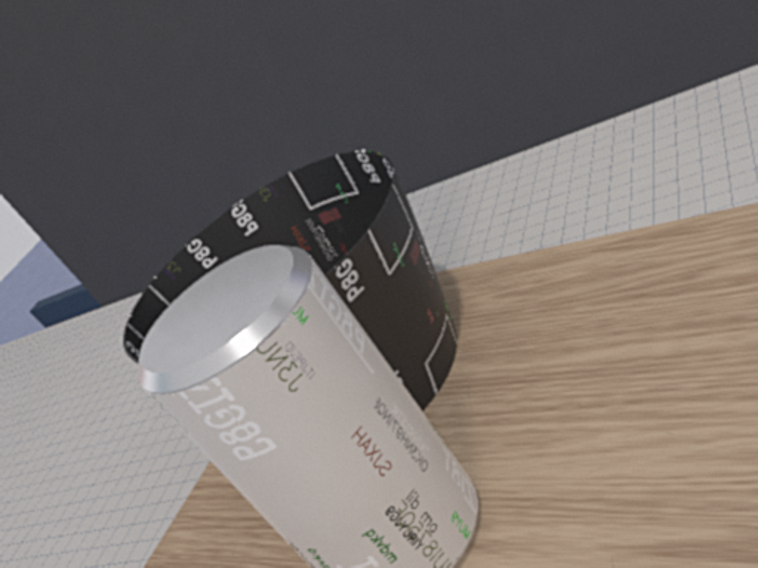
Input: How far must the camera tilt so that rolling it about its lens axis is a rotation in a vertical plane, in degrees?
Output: 27°
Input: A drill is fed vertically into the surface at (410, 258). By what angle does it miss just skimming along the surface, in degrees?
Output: 10°
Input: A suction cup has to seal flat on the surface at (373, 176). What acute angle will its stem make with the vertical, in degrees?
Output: 82°
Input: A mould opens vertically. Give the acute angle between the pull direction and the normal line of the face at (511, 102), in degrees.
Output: 90°
